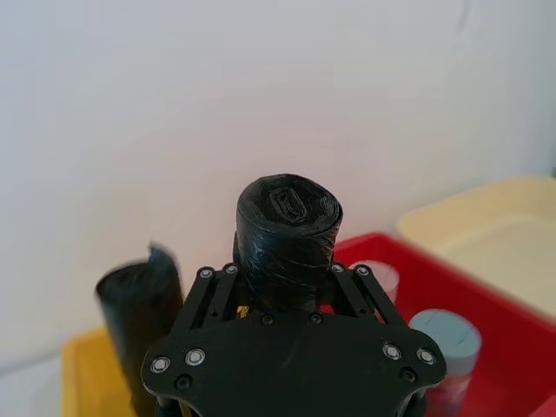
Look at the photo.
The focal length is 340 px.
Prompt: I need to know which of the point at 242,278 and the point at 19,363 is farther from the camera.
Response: The point at 19,363

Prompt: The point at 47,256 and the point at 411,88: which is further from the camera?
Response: The point at 411,88

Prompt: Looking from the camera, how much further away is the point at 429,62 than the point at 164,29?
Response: 18.9 centimeters

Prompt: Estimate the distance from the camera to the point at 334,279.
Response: 15.4 centimeters

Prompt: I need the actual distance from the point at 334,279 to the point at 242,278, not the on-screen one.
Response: 4.2 centimeters

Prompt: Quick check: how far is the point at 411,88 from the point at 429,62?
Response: 4.6 centimeters

